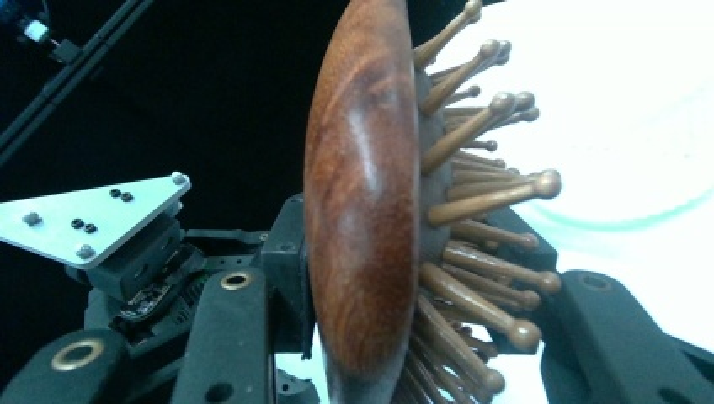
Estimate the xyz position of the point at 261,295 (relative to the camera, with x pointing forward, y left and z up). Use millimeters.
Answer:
(69, 18, -18)

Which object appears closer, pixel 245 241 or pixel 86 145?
pixel 245 241

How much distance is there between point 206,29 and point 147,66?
0.187 meters

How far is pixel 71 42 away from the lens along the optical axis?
847 mm

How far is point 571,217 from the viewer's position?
0.841 feet

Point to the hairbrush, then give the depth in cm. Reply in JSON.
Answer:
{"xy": [362, 209], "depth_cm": 5.5}

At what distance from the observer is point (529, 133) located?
32.6 cm

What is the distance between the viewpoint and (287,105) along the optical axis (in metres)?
1.186

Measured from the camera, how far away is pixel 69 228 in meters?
0.172

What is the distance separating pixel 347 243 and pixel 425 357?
3.4 cm

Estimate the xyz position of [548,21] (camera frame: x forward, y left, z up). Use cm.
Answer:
(40.3, -21.3, 20.1)

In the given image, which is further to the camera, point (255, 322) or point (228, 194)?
point (228, 194)

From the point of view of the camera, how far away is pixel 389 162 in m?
0.055

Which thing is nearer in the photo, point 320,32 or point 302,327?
point 302,327

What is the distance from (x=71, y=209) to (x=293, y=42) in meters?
1.091

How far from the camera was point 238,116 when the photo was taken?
1123 mm

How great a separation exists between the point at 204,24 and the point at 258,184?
491 mm

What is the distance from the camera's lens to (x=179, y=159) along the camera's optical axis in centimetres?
107.7
